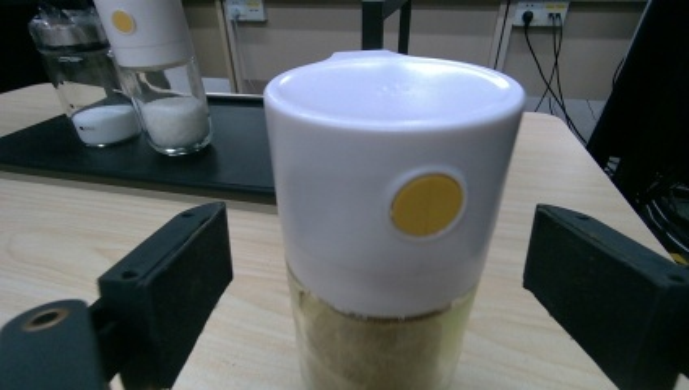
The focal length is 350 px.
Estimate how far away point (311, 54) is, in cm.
158.4
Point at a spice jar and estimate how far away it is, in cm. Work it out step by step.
Pixel: (145, 25)
Endpoints: (122, 82), (195, 62)
Size in pixels = sqrt((195 - 122)^2 + (82 - 62)^2) = 76 px
Physical size ≈ 6.1 cm
Distance from the camera = focal length * physical size / size in pixels = 350 * 6.1 / 76 = 28.1 cm
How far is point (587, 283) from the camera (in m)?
0.08
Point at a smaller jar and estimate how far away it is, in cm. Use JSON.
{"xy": [67, 34], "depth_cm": 29.0}
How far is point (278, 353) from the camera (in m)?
0.17
